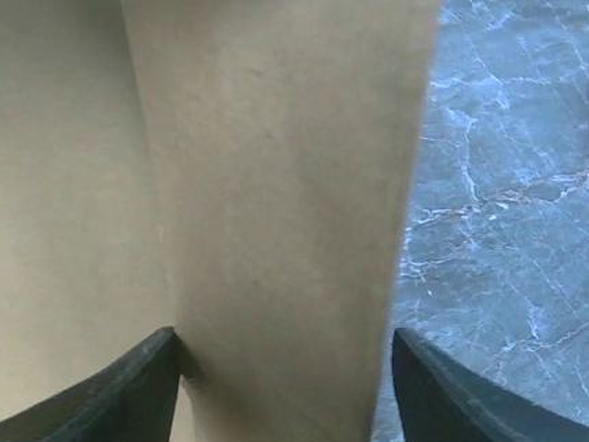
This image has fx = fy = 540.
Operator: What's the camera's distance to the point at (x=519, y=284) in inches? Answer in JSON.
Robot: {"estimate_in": 8.7}
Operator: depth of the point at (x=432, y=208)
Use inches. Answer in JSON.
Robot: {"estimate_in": 9.1}
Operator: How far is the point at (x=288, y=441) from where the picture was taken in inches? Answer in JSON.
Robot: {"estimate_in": 5.0}
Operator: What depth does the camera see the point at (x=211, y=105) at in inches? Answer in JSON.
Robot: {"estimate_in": 4.1}
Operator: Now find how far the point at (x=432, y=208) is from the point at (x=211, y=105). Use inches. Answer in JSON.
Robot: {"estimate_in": 5.9}
